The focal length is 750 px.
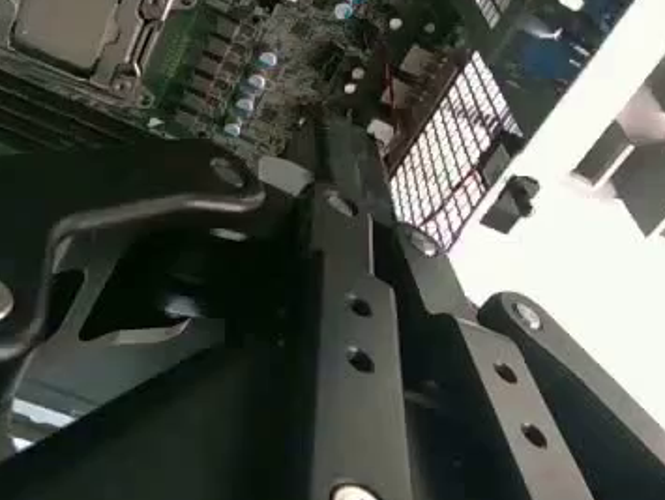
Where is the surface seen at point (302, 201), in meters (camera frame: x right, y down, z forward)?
(-0.005, -0.009, 0.130)

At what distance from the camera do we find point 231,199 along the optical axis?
0.11 metres

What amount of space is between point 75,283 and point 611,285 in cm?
41.1

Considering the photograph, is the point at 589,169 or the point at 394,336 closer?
the point at 394,336

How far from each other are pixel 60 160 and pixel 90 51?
26.1 centimetres

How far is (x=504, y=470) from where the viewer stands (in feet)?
0.27

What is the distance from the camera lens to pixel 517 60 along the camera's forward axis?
9.16 inches

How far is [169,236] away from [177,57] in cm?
25.6

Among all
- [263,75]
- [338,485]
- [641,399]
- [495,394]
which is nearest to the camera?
[338,485]

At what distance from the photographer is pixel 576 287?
1.495 ft

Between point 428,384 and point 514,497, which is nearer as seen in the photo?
point 514,497

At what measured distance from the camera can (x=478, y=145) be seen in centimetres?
26.6

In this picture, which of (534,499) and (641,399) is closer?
(534,499)

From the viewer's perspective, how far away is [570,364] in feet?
0.38

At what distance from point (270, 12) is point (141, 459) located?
0.950 feet

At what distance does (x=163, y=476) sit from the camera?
70 mm

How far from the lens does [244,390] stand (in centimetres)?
8.5

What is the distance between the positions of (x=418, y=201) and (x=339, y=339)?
21.9cm

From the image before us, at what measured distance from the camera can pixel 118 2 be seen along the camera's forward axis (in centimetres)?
32.2

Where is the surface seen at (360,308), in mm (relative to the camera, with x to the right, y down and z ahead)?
(4, 8, 100)

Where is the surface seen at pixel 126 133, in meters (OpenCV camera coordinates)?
(-0.104, -0.059, 0.367)

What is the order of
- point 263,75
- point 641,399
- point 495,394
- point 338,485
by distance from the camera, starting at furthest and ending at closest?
point 641,399, point 263,75, point 495,394, point 338,485

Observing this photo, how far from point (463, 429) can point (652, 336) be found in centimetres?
43.1
